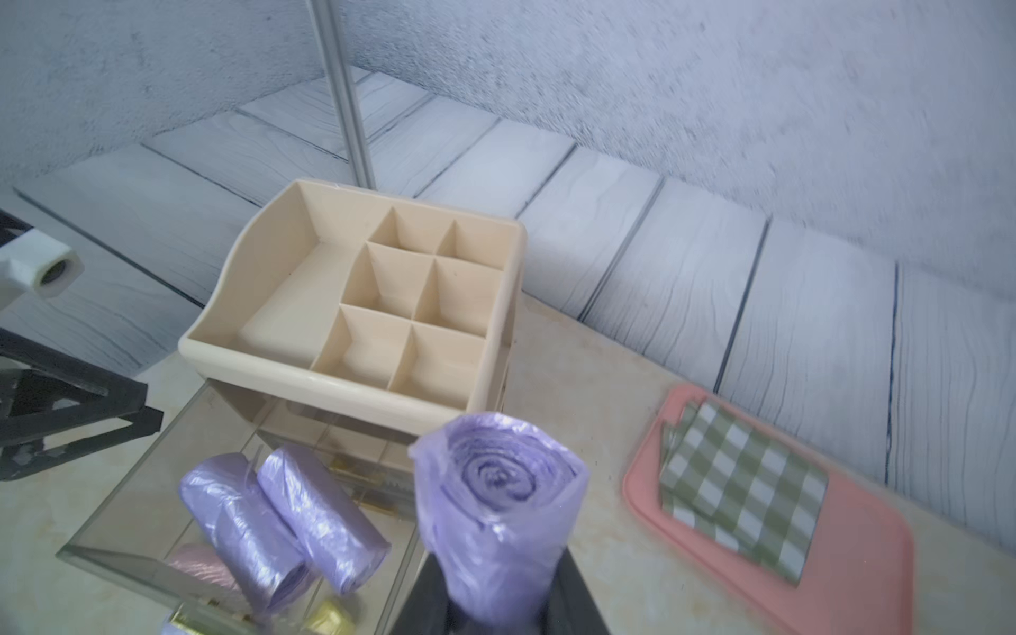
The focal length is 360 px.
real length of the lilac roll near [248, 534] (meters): 0.106
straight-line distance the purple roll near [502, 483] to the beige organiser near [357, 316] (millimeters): 195
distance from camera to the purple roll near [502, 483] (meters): 0.088
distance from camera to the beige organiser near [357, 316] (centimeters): 24.9
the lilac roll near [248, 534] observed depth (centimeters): 22.2
